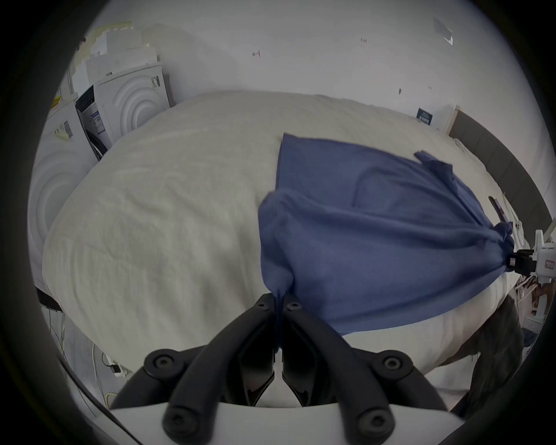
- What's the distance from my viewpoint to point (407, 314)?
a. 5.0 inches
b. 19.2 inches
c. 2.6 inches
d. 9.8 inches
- a
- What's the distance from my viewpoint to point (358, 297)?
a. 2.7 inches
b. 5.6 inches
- b
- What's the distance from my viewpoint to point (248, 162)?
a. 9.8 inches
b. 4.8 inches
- a
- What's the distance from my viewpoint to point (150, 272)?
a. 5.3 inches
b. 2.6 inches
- a
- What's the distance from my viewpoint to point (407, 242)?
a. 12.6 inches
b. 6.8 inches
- b
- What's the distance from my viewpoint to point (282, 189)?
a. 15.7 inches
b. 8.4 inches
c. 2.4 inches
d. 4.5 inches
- b
